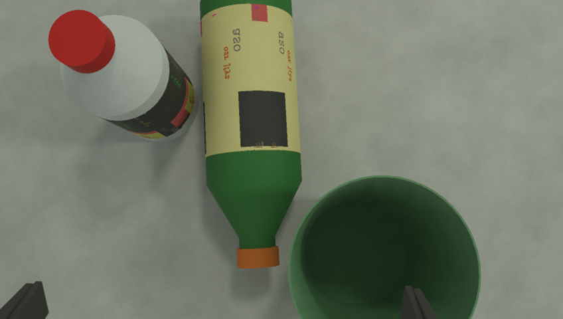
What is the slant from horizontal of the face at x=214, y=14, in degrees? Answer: 34
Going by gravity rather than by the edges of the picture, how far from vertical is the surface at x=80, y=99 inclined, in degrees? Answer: 32
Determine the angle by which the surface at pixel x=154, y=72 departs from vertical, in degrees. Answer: 32
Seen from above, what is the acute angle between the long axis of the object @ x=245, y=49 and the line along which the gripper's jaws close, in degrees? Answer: 86
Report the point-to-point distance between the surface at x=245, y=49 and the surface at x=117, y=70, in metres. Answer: 0.091
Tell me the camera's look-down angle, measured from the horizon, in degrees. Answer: 83
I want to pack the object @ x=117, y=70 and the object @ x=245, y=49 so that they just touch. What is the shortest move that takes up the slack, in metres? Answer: 0.011
